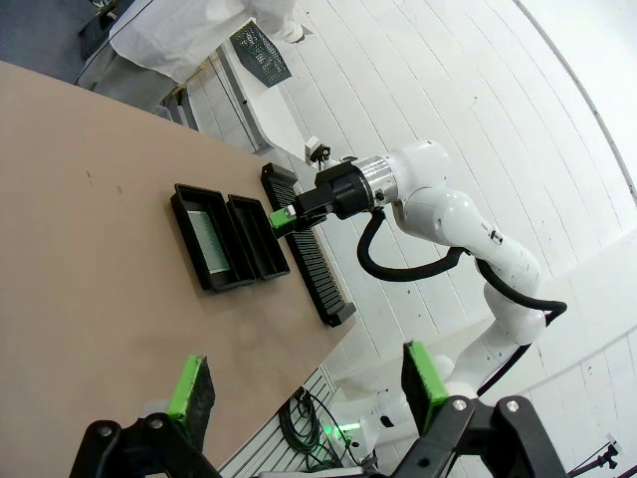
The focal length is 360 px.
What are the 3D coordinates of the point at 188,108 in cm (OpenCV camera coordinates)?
(-99.0, -104.3, 252.9)

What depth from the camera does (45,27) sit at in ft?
4.83

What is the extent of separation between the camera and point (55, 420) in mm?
240

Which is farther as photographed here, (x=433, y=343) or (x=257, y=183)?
(x=433, y=343)

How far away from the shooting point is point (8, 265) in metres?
0.26

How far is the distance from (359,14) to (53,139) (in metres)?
2.40

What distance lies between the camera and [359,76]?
216.4 centimetres

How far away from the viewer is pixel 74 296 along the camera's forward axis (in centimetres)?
32.8

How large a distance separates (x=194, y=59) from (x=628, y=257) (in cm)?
241.8

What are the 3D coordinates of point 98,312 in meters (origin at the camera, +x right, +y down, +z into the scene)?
(-0.248, 0.078, 0.351)

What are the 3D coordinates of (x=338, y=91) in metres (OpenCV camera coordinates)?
(0.143, -0.990, 2.203)

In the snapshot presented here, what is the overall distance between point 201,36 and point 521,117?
180.8 centimetres

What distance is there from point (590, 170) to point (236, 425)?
7.367 ft

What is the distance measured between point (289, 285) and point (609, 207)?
2002 mm

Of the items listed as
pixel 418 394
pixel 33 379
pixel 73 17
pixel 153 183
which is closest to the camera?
pixel 418 394

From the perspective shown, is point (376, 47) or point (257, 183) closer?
point (257, 183)

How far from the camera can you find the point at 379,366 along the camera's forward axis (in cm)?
207.6

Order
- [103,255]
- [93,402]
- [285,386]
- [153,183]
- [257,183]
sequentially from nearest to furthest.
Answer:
[93,402], [103,255], [153,183], [285,386], [257,183]

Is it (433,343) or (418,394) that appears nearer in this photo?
(418,394)

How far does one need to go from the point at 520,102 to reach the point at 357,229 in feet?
4.26

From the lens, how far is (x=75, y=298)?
0.33 m

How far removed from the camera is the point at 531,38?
5.816ft

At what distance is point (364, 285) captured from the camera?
211.9 centimetres
